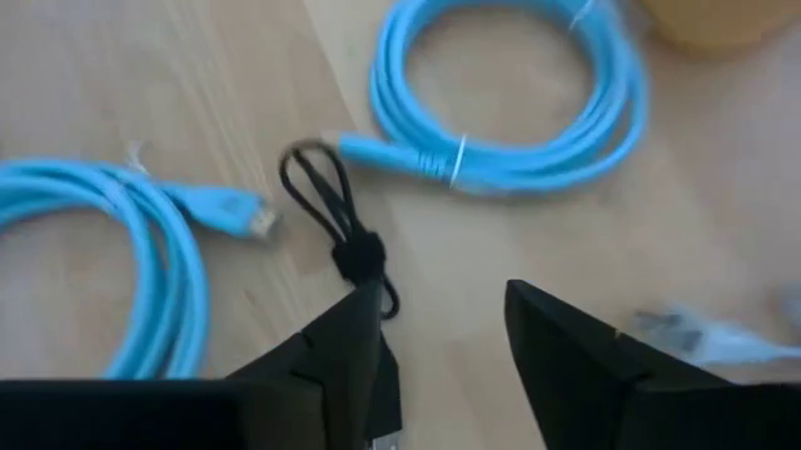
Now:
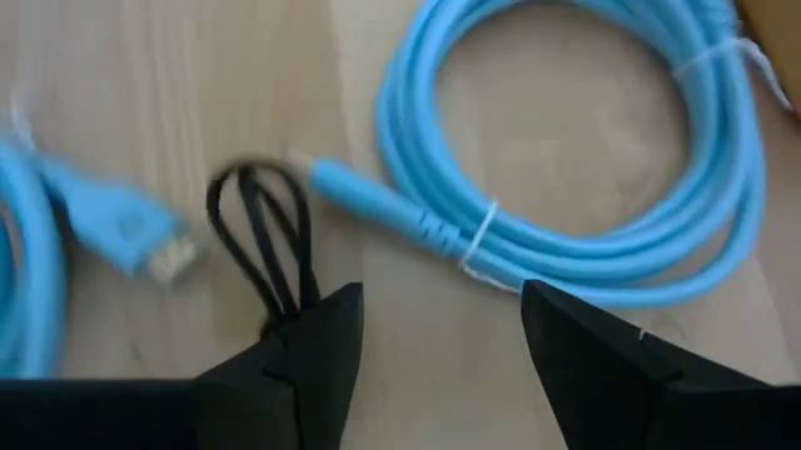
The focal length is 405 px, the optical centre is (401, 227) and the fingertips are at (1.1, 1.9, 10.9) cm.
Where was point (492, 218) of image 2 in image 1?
[464, 147]
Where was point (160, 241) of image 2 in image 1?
[254, 212]
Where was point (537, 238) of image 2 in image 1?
[498, 154]
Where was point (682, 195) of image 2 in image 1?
[591, 107]
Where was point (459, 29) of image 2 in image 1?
[414, 30]
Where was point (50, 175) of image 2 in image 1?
[169, 190]
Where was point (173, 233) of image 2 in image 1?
[259, 205]
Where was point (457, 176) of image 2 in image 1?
[436, 126]
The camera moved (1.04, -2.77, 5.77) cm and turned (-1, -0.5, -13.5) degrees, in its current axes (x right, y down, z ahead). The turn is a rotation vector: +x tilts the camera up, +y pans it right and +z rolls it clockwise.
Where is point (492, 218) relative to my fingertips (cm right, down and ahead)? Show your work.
In image 1: (464, 147)
Lens distortion: small
Corrected for the turn = (464, 147) rotated by (1, 0.5, 13.5) degrees = (486, 157)
Parallax in y = 157 - 218 = -61 px
Pixels from centre = 157 - 227 = -70 px
Depth = (focal length · move down - pixels from centre · move ahead) / parallax = (405 · (-2.77) - (-70) · 5.77) / (-61) = (-1121.85 - (-403.9)) / (-61) = -717.95 / (-61) = 11.8 cm
Right of the camera = (x - centre x) · depth / focal length = (492 - 401) · 11.8 / 405 = 2.7 cm
Down from the camera = (y - centre y) · depth / focal length = (218 - 227) · 11.8 / 405 = -0.3 cm
From the fingertips = (right, down, depth) - fingertips = (2.7, -0.3, 11.8) - (1.1, 1.9, 10.9) = (1.6, -2.2, 0.9) cm
Between the fingers? maybe
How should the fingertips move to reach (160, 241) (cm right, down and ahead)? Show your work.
In image 1: (254, 212)
Lens distortion: small
Corrected for the turn = (254, 212) rotated by (1, 0.5, 13.5) degrees = (266, 172)
Parallax in x = 266 - 160 = 106 px
Pixels from centre = 266 - 401 = -135 px
Depth = (focal length · move right - pixels from centre · move ahead) / parallax = (405 · 1.04 - (-135) · 5.77) / 106 = (421.2 - (-778.95)) / 106 = 1200.15 / 106 = 11.3 cm
Right of the camera = (x - centre x) · depth / focal length = (160 - 401) · 11.3 / 405 = -6.7 cm
Down from the camera = (y - centre y) · depth / focal length = (241 - 227) · 11.3 / 405 = 0.4 cm
From the fingertips = (right, down, depth) - fingertips = (-6.7, 0.4, 11.3) - (1.1, 1.9, 10.9) = (-7.8, -1.5, 0.4) cm
Between the fingers? no
